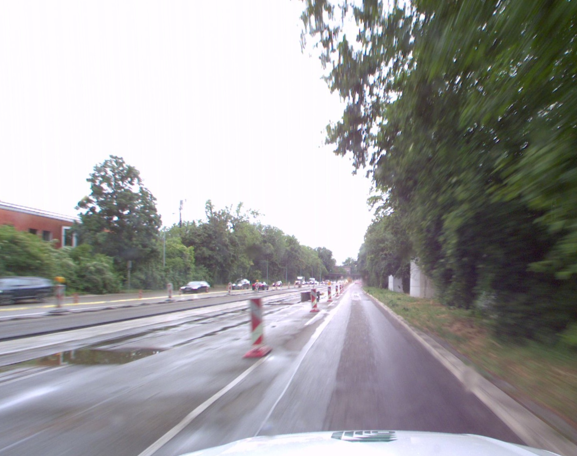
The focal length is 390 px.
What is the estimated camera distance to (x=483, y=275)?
7689 mm

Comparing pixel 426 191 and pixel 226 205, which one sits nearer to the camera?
pixel 426 191

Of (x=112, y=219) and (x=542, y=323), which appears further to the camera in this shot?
(x=112, y=219)

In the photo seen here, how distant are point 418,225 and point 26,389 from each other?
856 centimetres

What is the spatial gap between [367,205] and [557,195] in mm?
33450

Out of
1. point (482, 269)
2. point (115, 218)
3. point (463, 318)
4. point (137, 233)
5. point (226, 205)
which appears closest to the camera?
point (482, 269)

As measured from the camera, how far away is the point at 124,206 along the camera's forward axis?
4565 cm

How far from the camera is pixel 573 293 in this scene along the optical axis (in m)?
6.95

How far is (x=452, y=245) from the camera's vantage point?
792cm

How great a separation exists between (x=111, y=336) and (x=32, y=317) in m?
6.62

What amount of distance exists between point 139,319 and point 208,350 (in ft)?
29.9

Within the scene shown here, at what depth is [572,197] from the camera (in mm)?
4197

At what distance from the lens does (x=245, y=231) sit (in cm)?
8306

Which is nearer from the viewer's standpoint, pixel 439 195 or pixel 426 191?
pixel 439 195

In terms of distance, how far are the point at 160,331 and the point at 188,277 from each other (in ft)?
147

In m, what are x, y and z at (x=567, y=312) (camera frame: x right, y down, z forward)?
(5.58, 1.62, 6.84)

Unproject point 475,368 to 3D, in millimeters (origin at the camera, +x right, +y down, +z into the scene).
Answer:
(2899, 2129, 5447)

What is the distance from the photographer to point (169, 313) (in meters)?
20.2

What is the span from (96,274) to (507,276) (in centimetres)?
3852

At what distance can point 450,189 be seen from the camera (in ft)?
28.0

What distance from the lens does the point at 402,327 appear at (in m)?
12.3

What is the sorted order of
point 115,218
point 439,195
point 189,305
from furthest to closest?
point 115,218 > point 189,305 > point 439,195

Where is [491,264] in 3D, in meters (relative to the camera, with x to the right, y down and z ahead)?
(4.26, 0.72, 7.56)
